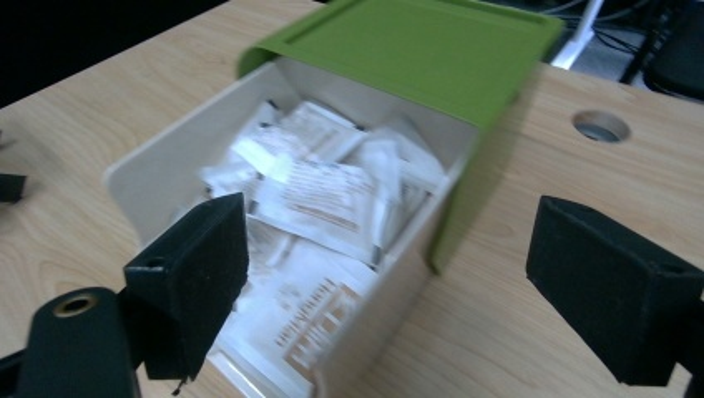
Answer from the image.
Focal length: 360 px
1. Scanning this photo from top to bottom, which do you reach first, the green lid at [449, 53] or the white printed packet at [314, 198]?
the green lid
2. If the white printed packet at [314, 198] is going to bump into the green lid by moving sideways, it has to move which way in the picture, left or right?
right
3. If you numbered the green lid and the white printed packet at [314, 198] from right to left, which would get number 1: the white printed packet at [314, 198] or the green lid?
the green lid
